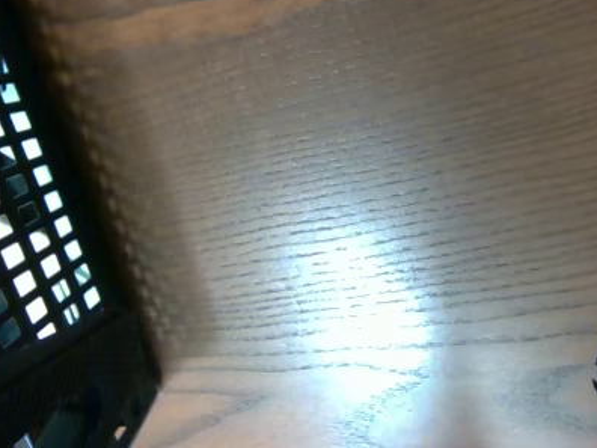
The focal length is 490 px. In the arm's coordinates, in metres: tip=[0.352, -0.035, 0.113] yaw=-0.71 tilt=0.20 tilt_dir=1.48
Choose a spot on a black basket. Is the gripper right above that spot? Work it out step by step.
Black basket: pixel (12, 322)
Spot straight below the gripper: (400, 178)
Gap right in the image: about -0.145 m
Gap up in the image: about -0.045 m
Image right, in the arm's axes = (cos(yaw), sin(yaw)) = (cos(-0.71), sin(-0.71)) = (0.758, -0.652)
Image up, in the arm's axes = (-sin(yaw), cos(yaw)) = (0.652, 0.758)
Move = gap right * image right + gap up * image up = -0.145 * (0.758, -0.652) + (-0.045) * (0.652, 0.758) = (-0.139, 0.060) m
New position = tip + move = (0.352, -0.035) + (-0.139, 0.060) = (0.213, 0.025) m
Distance to move = sqrt((-0.139)^2 + 0.060^2) = 0.151 m
Lined up (within 0.02 m)? 0.151 >= 0.02, so no
